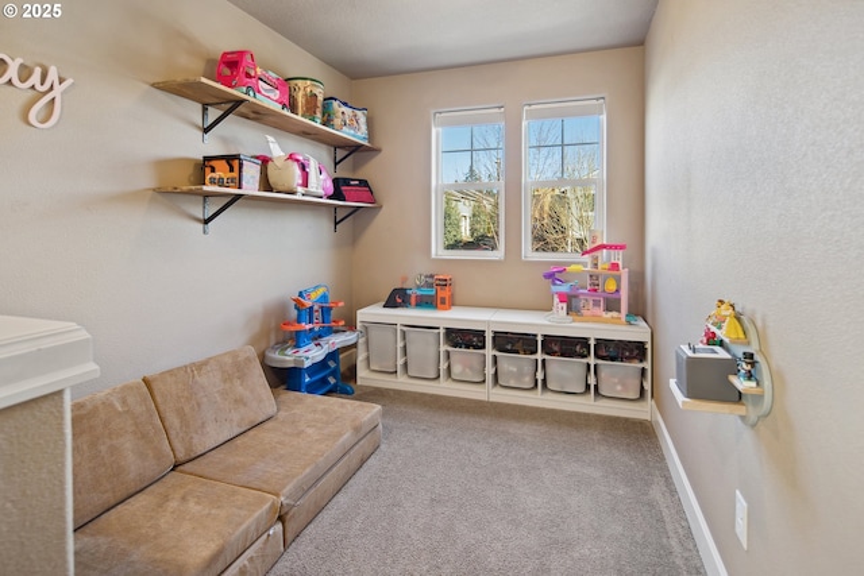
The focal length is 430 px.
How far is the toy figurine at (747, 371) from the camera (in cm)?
121.4
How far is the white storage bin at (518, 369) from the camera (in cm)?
330.3
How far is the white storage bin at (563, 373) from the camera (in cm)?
317.2
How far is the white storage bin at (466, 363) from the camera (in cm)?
342.7
